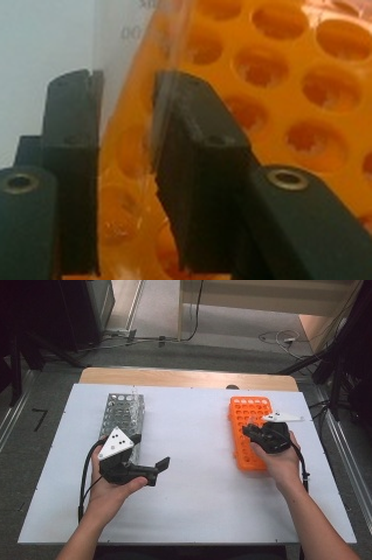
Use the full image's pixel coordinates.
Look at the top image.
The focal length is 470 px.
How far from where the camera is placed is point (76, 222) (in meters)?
0.079

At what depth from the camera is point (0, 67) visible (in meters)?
0.207

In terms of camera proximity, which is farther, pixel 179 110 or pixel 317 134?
pixel 317 134

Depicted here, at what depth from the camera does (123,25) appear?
0.071 meters

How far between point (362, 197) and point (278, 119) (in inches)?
1.22

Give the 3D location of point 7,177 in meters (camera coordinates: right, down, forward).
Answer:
(-0.028, 0.006, 0.071)

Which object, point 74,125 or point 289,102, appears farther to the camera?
point 289,102

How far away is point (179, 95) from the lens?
0.092 m

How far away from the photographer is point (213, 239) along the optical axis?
0.084 metres

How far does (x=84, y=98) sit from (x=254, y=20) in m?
0.103

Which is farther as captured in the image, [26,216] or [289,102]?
[289,102]

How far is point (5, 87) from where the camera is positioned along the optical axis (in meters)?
0.202

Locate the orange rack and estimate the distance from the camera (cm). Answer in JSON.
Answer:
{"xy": [366, 74], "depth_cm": 16.4}

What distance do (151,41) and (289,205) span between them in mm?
32

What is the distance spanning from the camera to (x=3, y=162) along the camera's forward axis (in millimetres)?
183

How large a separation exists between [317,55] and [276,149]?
0.041 meters

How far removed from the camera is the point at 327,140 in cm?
15.0

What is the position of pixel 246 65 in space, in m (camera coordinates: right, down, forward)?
(0.019, -0.025, 0.164)
